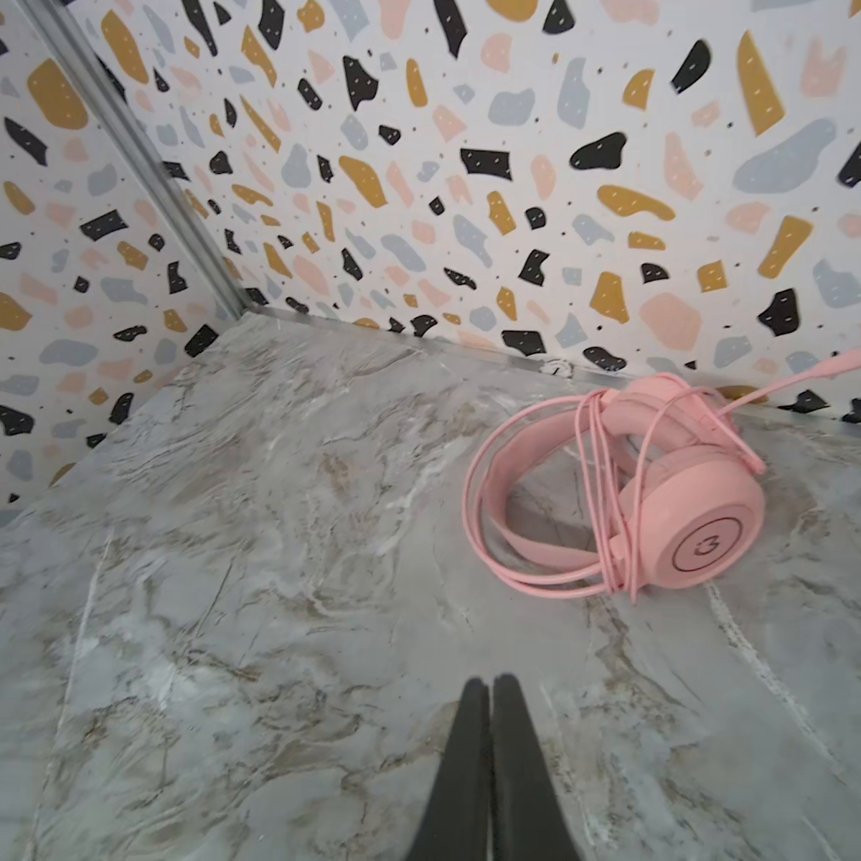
Input: To center the gripper on the pink headset @ x=676, y=524, go left or right? Answer in a sentence.
Output: In the photo, the pink headset @ x=676, y=524 is found to the right of the gripper.
Input: Along the approach axis only, how far from the fingertips to the pink headset @ x=676, y=524? Measure in mm. Answer in a sentence.
Output: The approach depth from the fingertips to the pink headset @ x=676, y=524 is about 180 millimeters.
